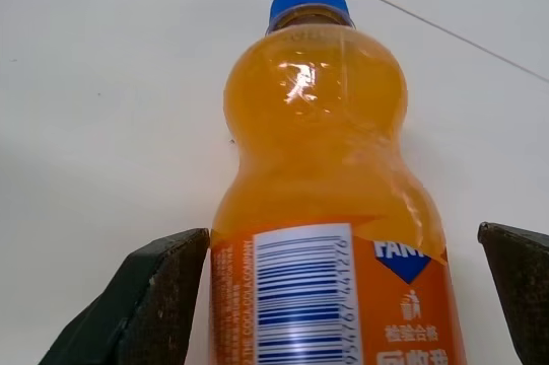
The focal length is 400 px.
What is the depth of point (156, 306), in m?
0.07
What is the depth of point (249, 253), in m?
0.09
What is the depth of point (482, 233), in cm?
10.0
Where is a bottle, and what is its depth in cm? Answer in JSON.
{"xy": [337, 346], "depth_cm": 7.4}
